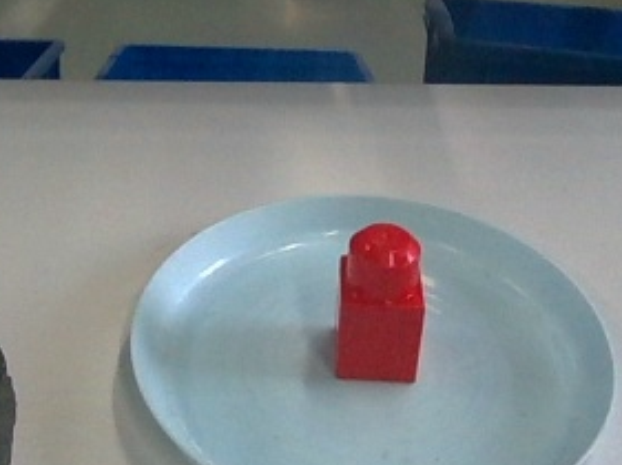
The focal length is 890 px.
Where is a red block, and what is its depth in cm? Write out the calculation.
Position in the image: (379, 306)
Edges: (378, 379), (386, 224)
Size in the image = √((386 - 378)² + (379 - 224)²) = 155 px
True size ≈ 6.0 cm
Depth = focal length × true size / size in the image = 890 × 6.0 / 155 = 34.5 cm
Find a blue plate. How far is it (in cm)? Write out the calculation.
Position in the image: (244, 386)
Edges: (131, 370), (614, 370)
Size in the image = 614 - 131 = 483 px
True size ≈ 17.8 cm
Depth = focal length × true size / size in the image = 890 × 17.8 / 483 = 32.8 cm
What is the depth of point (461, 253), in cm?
40.4
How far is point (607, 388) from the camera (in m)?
0.317
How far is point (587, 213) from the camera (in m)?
0.461
